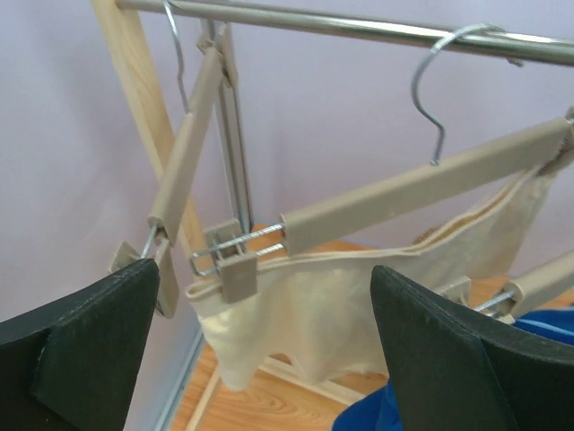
### Need the closer of the spot at pixel x=437, y=254 and the spot at pixel x=509, y=332 to the camera. Format: JSON
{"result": "spot at pixel x=509, y=332"}

### Compare the spot at pixel x=533, y=54 with the cream underwear seen at x=339, y=305: which one is closer to the camera? Format: JSON
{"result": "spot at pixel x=533, y=54"}

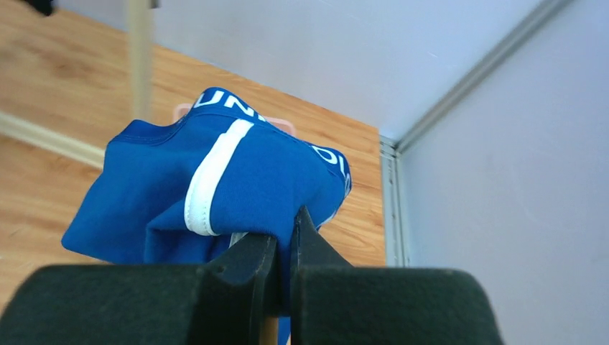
### Need the closer of the blue underwear seen at x=215, y=180 and the spot at pixel x=496, y=200 to the camera. Format: JSON
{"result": "blue underwear seen at x=215, y=180"}

### Compare the spot at pixel x=187, y=282 with the spot at pixel x=511, y=34: which one is closer to the camera? Format: JSON
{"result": "spot at pixel x=187, y=282"}

